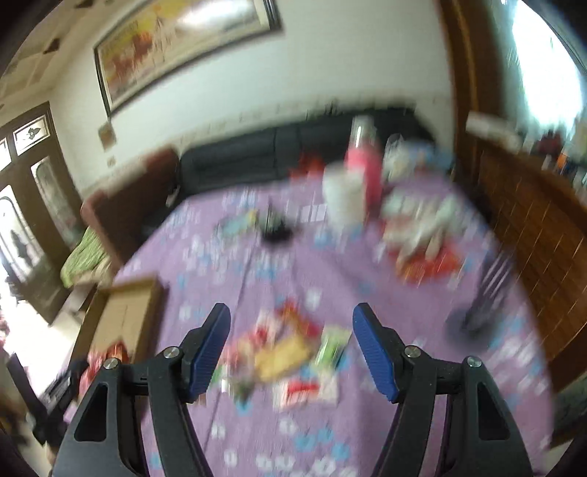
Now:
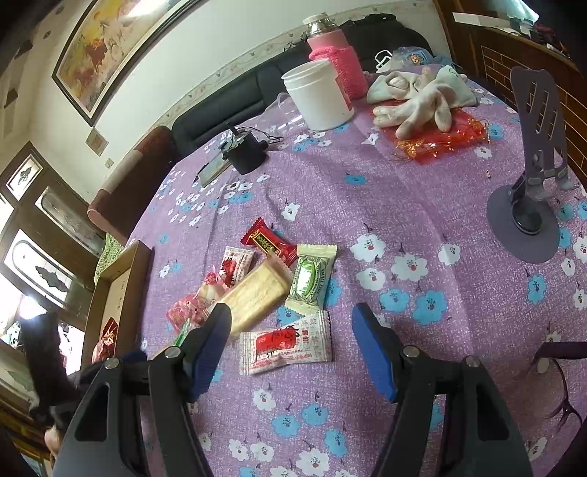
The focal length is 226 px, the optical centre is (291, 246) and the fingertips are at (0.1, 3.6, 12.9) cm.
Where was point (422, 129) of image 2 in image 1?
[416, 257]
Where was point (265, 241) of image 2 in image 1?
[294, 319]
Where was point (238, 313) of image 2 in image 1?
[270, 366]
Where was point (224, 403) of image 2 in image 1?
[253, 428]
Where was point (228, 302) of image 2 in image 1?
[262, 357]
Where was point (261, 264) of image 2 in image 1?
[289, 335]
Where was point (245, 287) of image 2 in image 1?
[276, 349]
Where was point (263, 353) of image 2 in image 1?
[293, 396]
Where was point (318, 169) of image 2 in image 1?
[335, 271]
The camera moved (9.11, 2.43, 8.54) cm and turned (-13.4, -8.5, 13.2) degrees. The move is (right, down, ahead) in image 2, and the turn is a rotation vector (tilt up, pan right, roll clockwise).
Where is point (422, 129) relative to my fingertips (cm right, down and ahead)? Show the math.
Same point in image 1: (416, 257)
Lens distortion: too large to triangulate
Estimated depth ≈ 20.5 cm
Right of the camera ≈ 15.3 cm
Down from the camera ≈ -13.7 cm
Offset = (right, down, depth) − fingertips = (15.3, -13.7, 20.5) − (0.1, 3.6, 12.9) = (15.2, -17.3, 7.6) cm
Between the fingers? no
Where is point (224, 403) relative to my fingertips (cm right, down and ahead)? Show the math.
Same point in image 1: (253, 428)
Lens distortion: too large to triangulate
Estimated depth ≈ 15.8 cm
Right of the camera ≈ -5.9 cm
Down from the camera ≈ 13.8 cm
Offset = (right, down, depth) − fingertips = (-5.9, 13.8, 15.8) − (0.1, 3.6, 12.9) = (-6.0, 10.2, 2.9) cm
Between the fingers? no
